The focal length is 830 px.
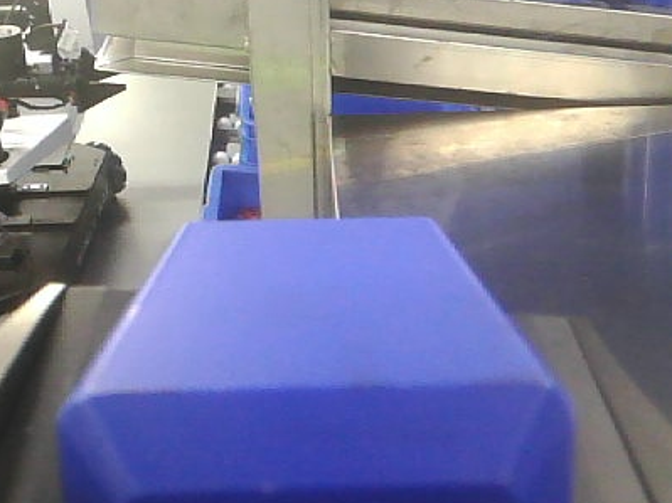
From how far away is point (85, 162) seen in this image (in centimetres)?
169.9

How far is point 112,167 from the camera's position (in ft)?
5.72

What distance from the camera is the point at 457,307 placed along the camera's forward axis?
86 mm

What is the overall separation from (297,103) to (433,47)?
11.6 cm

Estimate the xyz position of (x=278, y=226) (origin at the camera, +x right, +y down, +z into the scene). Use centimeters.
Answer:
(-0.8, -0.4, 11.6)

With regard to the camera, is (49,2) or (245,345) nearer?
(245,345)

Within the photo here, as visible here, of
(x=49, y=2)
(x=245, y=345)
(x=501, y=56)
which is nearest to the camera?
(x=245, y=345)

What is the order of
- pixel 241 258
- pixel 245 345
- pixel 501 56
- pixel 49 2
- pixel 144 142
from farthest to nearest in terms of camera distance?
pixel 144 142 > pixel 49 2 > pixel 501 56 > pixel 241 258 > pixel 245 345

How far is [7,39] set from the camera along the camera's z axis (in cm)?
113.5

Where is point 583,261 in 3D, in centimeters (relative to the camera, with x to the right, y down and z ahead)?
(14.7, 0.5, 50.6)

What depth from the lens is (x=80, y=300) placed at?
114mm

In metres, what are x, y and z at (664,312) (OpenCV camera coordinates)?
(0.178, 0.032, 0.468)

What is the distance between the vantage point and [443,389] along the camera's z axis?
0.228 feet

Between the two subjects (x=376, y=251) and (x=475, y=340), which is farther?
(x=376, y=251)

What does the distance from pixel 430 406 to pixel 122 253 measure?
65.64 inches

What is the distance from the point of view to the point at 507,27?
683 mm

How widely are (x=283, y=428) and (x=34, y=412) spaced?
0.04 m

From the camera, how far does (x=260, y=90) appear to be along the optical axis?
2.072 feet

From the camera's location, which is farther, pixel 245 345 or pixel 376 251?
pixel 376 251

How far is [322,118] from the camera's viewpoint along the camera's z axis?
65.8 cm

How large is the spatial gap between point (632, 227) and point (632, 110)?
0.608ft

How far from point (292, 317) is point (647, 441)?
1.50 inches
